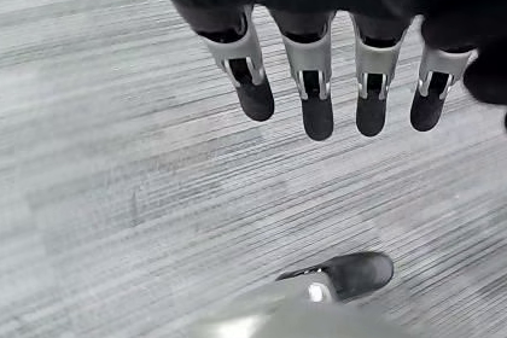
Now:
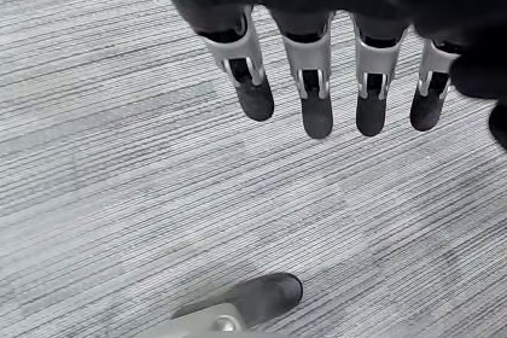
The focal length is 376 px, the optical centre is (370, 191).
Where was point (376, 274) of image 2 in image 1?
[412, 312]
